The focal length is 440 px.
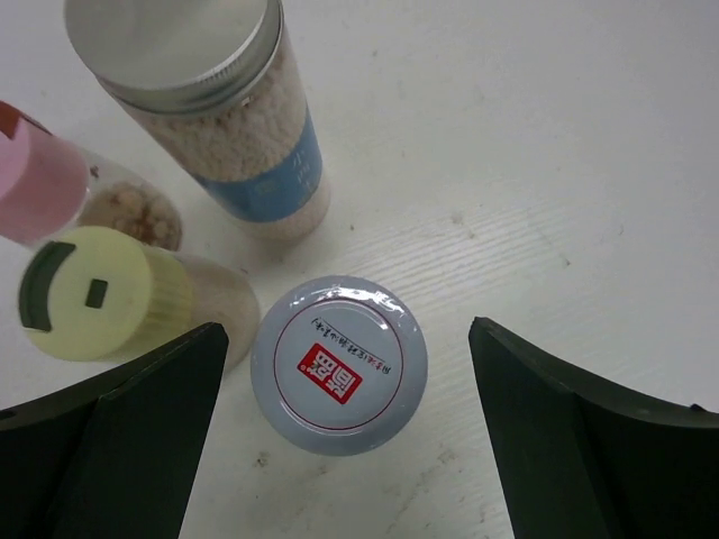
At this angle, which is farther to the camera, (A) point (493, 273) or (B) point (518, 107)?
(B) point (518, 107)

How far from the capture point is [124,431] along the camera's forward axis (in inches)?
3.43

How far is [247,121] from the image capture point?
138 mm

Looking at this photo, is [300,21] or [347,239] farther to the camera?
[300,21]

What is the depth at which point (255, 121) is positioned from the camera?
0.141 metres

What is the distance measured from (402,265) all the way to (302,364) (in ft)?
0.386

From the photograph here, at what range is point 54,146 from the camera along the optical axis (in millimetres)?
171

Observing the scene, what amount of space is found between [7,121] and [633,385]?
0.309 meters

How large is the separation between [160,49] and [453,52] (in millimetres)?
216

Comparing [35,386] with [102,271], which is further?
[35,386]

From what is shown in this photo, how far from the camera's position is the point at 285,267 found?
0.256m

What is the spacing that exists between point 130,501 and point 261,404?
0.063 metres

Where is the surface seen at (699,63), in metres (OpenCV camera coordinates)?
(0.211, -0.131, 0.272)

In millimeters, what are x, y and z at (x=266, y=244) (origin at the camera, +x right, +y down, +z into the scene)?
(-55, -17, 259)

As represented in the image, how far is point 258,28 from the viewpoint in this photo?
11.7 centimetres

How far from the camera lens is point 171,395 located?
4.24 inches

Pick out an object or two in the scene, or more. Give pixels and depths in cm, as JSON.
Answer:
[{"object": "yellow-capped bottle", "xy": [96, 292], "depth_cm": 14.6}]

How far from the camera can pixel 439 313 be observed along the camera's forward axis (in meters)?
0.247
